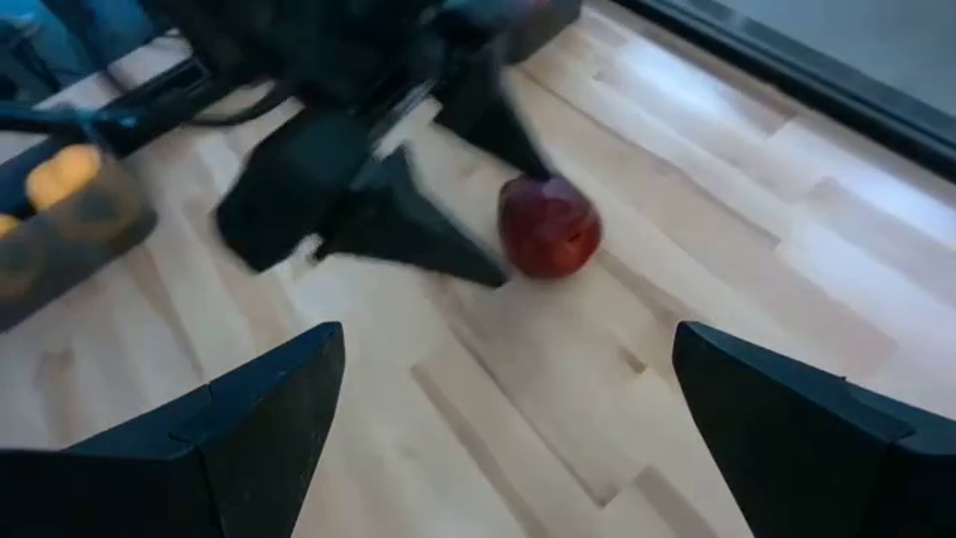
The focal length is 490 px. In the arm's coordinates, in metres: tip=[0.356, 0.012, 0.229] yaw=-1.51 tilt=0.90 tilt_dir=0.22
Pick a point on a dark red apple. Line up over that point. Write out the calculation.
Dark red apple: pixel (548, 218)
Spot straight below the gripper: (567, 482)
Offset right in the image: about 0.006 m (measured in the arm's xy plane; from this camera angle, the point appears left of the landing spot)
Offset up in the image: about 0.158 m
Image right, in the arm's axes = (cos(yaw), sin(yaw)) = (cos(-1.51), sin(-1.51)) = (0.061, -0.998)
Image up, in the arm's axes = (-sin(yaw), cos(yaw)) = (0.998, 0.061)
Move = offset right * image right + offset up * image up = 0.006 * (0.061, -0.998) + 0.158 * (0.998, 0.061) = (0.158, 0.004) m
Target = tip + move = (0.356, 0.012) + (0.158, 0.004) = (0.514, 0.016) m
Distance to move = sqrt(0.158^2 + 0.004^2) = 0.158 m
Lined up before the move (within 0.02 m)? 0.158 >= 0.02, so no
